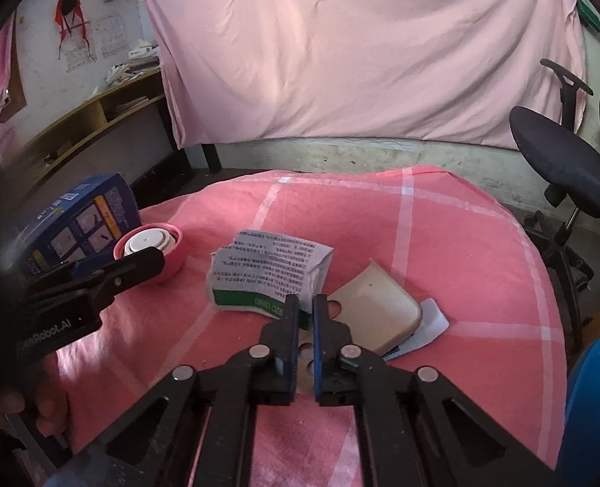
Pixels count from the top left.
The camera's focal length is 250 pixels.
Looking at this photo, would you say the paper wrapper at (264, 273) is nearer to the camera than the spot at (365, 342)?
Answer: no
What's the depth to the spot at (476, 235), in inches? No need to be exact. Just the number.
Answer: 5
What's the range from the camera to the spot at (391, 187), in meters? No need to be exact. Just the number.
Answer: 0.18
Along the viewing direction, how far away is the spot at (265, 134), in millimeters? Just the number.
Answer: 1079
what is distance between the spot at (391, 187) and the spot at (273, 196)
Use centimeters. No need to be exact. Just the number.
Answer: 9
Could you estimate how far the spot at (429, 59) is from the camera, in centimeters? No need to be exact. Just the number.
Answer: 60
